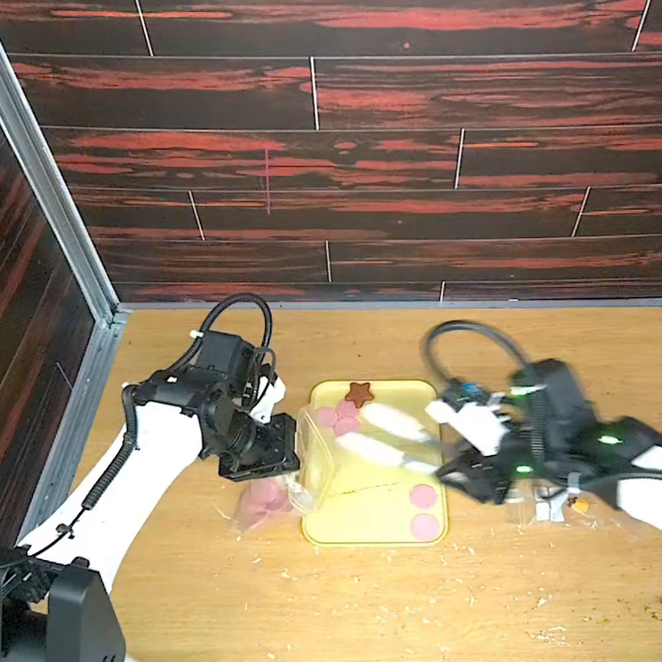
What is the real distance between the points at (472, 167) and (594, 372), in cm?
43.7
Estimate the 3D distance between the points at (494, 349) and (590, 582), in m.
0.47
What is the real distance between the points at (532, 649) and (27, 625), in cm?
62.6
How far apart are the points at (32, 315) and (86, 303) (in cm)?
19.7
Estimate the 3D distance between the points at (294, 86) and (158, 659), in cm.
82.0
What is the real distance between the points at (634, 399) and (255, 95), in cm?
79.1
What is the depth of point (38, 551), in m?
0.44
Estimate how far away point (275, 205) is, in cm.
104.6
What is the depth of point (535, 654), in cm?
82.0
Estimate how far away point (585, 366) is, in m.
1.12
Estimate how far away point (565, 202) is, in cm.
105.7
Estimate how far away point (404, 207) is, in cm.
106.0
